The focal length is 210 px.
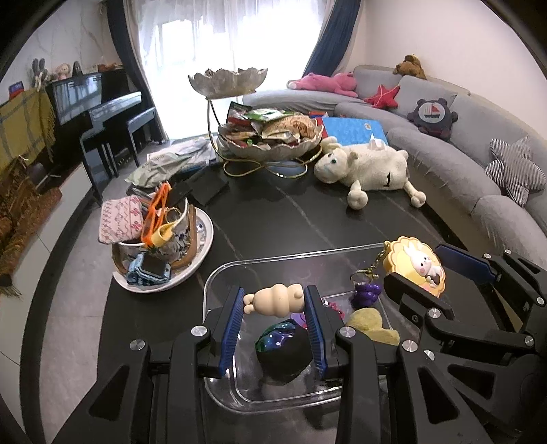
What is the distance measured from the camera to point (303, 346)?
0.188m

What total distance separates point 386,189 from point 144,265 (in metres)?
0.556

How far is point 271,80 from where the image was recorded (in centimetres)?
200.6

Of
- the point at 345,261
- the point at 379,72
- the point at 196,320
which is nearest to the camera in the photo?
the point at 345,261

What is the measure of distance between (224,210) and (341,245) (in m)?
0.246

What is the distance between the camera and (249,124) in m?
0.483

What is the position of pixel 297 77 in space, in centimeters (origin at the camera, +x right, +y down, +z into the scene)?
(28.4, -196.8, 203.8)

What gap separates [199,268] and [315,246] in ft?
0.654

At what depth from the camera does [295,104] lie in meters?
1.573

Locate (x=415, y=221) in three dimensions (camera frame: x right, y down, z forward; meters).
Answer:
(0.325, -0.037, 0.408)

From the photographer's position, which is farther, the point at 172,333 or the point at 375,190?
the point at 375,190

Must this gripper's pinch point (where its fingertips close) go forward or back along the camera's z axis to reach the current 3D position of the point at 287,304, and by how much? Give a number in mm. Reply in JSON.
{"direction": "back", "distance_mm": 23}

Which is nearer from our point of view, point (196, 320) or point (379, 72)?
point (196, 320)

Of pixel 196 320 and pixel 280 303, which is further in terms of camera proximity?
pixel 196 320

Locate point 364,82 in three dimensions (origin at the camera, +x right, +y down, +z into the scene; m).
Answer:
(0.992, -1.710, 1.701)

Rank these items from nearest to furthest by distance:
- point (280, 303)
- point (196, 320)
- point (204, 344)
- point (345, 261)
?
point (204, 344)
point (280, 303)
point (345, 261)
point (196, 320)

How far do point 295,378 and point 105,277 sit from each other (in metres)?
1.039

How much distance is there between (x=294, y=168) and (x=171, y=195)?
35.2 cm

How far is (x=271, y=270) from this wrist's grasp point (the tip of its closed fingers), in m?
0.102

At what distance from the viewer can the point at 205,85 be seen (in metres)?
0.355

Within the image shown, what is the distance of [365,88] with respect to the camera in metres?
1.690

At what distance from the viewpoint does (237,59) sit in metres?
1.732

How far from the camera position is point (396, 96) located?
4.503 feet

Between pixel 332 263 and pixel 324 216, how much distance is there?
19.4 cm

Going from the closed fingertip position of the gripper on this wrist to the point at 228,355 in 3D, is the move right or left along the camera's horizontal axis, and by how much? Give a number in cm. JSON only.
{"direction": "left", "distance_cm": 1.8}

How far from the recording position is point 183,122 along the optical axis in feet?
6.828

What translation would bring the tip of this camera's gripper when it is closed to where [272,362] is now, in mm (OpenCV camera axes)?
(-1, 88, 50)
